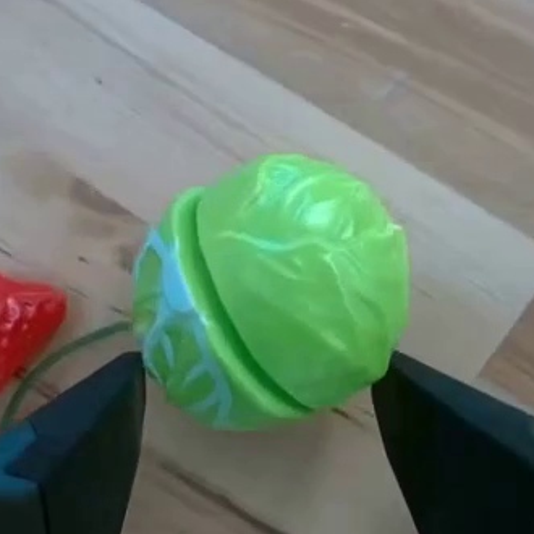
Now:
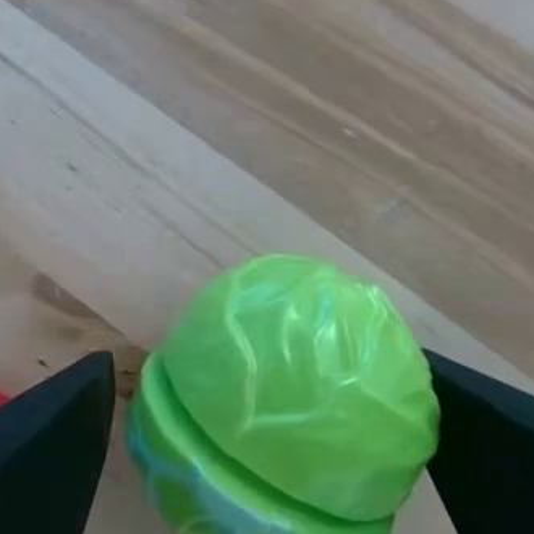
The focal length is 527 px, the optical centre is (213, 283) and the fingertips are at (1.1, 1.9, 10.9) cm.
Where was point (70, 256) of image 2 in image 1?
[101, 161]
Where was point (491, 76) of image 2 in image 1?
out of view
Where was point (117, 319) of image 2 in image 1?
[146, 214]
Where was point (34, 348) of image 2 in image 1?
[74, 246]
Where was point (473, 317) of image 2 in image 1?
[470, 184]
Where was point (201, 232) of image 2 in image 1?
[216, 127]
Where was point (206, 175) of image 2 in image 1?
[219, 77]
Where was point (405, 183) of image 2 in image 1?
[401, 67]
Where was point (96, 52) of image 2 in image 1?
out of view
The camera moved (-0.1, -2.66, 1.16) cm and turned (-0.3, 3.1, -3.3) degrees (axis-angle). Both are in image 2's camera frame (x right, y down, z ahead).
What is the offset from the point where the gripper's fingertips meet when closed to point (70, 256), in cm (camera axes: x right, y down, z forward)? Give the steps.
Same point in image 1: (101, 161)
Lens distortion: small
With the camera's turn undone = (101, 161) rotated by (0.3, -3.1, 3.3) degrees = (78, 149)
Parallax in y = 149 - 256 = -107 px
Pixels from centre = 149 - 283 = -134 px
Depth = (focal length · move down - pixels from centre · move ahead) / parallax = (527 · (-2.66) - (-134) · 1.16) / (-107) = (-1401.82 - (-155.44)) / (-107) = -1246.38 / (-107) = 11.6 cm
Right of the camera = (x - centre x) · depth / focal length = (70 - 213) · 11.6 / 527 = -3.1 cm
Down from the camera = (y - centre y) · depth / focal length = (256 - 283) · 11.6 / 527 = -0.6 cm
Offset = (right, down, depth) - fingertips = (-3.1, -0.6, 11.6) - (1.1, 1.9, 10.9) = (-4.2, -2.5, 0.7) cm
Between the fingers? no
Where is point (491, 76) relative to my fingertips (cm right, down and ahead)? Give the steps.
Same point in image 1: out of view, so can't triangulate
Depth by eye ≈ 10.7 cm
Right of the camera = (x - centre x) · depth / focal length = (491 - 213) · 10.7 / 527 = 5.6 cm
Down from the camera = (y - centre y) · depth / focal length = (76 - 283) · 10.7 / 527 = -4.2 cm
Offset = (right, down, depth) - fingertips = (5.6, -4.2, 10.7) - (1.1, 1.9, 10.9) = (4.5, -6.1, -0.2) cm
Between the fingers? no
